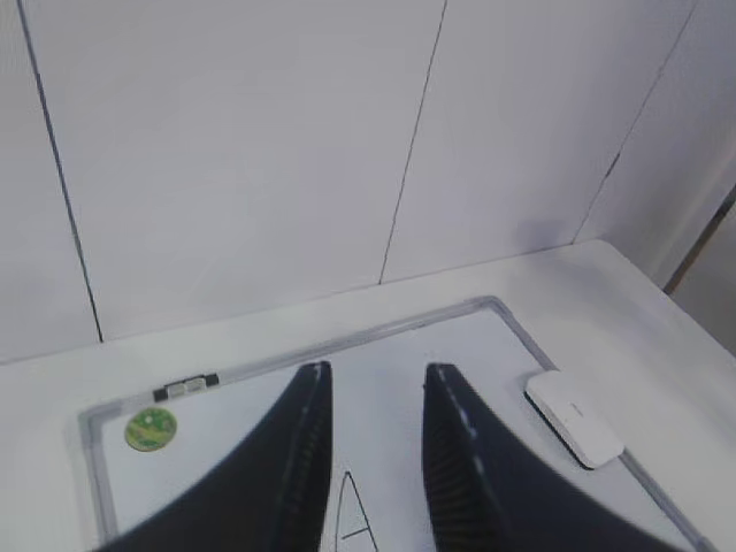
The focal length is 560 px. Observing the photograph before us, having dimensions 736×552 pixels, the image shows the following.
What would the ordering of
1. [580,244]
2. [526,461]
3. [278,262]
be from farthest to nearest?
[580,244] > [278,262] > [526,461]

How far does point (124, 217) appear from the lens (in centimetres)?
61.0

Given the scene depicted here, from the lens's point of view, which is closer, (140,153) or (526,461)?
(526,461)

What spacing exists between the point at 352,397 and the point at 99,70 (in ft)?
1.51

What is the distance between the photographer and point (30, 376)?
0.68m

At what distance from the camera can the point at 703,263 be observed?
3.870ft

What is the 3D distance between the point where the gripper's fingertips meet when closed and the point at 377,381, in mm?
640

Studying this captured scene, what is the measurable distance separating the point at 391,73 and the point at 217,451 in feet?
1.53

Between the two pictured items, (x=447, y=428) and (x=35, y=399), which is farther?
(x=35, y=399)

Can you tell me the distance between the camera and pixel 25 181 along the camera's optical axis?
0.54 m

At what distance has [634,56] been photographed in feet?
2.56

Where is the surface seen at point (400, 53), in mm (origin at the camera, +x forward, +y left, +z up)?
(617, -36, 222)

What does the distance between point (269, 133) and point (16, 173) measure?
24.1 centimetres

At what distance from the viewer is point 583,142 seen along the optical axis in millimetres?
868

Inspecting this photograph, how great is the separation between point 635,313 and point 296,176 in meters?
0.62

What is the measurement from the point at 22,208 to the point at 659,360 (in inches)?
33.82

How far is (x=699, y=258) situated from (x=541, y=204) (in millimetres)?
489

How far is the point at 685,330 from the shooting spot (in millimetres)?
924

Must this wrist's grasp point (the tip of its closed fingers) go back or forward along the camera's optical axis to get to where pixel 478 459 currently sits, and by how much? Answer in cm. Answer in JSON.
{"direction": "back", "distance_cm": 3.9}

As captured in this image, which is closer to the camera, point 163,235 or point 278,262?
point 163,235

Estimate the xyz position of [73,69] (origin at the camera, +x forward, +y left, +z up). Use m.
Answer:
(0.487, 0.251, 0.160)

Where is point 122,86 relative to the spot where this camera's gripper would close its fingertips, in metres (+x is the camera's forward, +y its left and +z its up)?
(0.394, 0.224, 0.189)

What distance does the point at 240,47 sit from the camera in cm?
53.7

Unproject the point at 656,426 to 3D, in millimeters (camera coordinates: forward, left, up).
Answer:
(767, -387, -226)

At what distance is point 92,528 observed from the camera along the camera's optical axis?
563 millimetres

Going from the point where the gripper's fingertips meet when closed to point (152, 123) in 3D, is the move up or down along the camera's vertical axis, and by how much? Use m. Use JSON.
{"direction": "up", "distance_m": 0.165}

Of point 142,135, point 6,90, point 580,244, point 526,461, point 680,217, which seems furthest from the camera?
point 680,217
